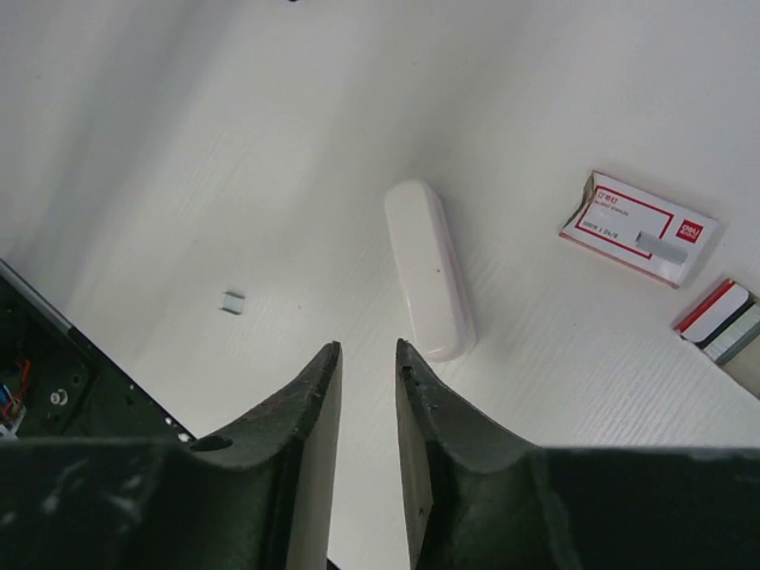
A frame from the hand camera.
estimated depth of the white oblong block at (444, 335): 24.6 centimeters
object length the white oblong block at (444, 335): 10.3 centimeters
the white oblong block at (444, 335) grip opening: 3.2 centimeters
